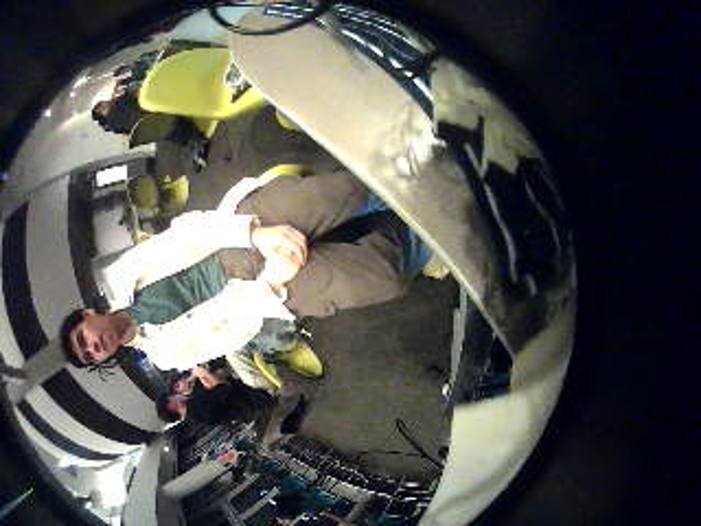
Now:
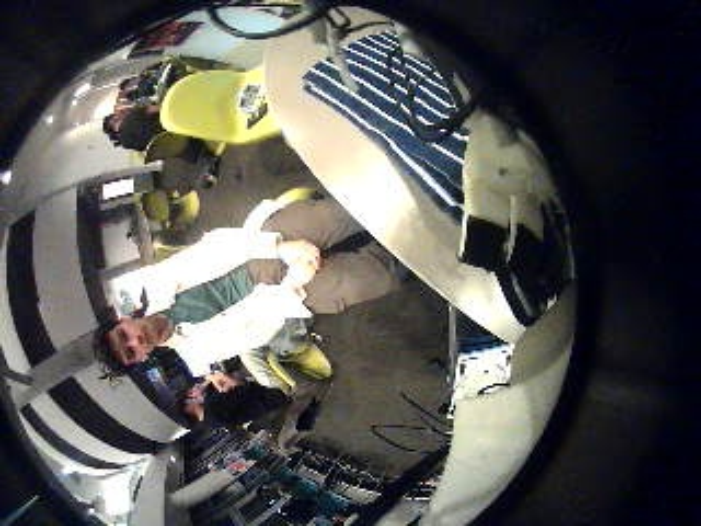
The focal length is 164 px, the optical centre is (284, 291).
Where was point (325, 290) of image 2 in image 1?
[311, 290]
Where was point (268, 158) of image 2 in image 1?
[260, 139]
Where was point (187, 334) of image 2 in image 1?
[150, 335]
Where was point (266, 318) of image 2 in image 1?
[241, 320]
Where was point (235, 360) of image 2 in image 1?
[220, 358]
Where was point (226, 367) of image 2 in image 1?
[211, 364]
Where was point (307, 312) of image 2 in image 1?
[290, 314]
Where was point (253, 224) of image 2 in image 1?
[228, 206]
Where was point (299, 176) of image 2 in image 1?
[292, 156]
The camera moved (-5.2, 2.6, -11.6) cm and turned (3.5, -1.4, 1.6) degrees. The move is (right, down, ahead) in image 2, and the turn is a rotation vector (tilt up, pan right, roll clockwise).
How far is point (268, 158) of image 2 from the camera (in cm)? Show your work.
In image 1: (260, 139)
Lens distortion: too large to triangulate
Depth ≈ 110.6 cm
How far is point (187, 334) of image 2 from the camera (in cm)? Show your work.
In image 1: (150, 335)
Lens distortion: too large to triangulate
Depth ≈ 53.2 cm
